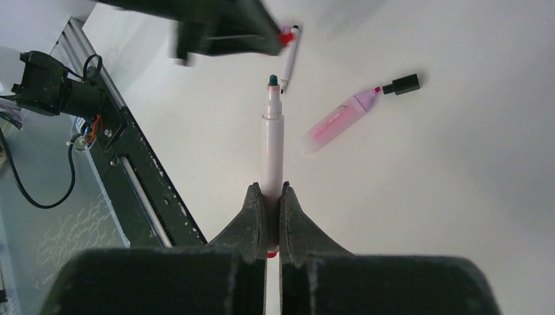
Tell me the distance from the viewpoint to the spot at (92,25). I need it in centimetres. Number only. 63.8
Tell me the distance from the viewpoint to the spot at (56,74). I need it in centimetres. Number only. 46.1
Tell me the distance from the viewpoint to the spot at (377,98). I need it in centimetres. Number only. 30.0
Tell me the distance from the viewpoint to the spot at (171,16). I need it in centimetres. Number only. 20.2
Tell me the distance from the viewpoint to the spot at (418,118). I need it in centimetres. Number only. 27.7
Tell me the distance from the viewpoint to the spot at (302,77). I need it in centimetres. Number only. 34.8
